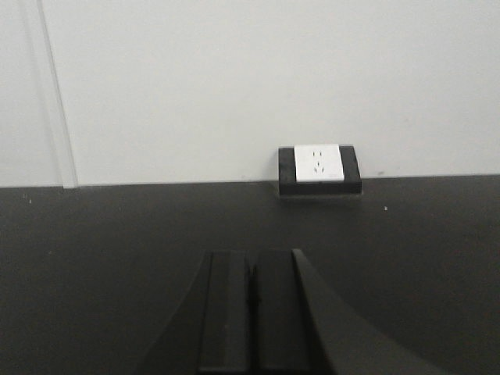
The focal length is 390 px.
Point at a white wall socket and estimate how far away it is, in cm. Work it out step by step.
Position in the image: (318, 162)
Endpoints: (295, 163), (341, 162)
Apparent size = sqrt((341 - 295)^2 + (163 - 162)^2) = 46 px
Physical size ≈ 8.1 cm
Distance = focal length * physical size / apparent size = 390 * 8.1 / 46 = 68.7 cm
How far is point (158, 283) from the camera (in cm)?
44.2
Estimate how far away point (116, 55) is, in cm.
72.7
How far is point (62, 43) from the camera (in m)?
0.722
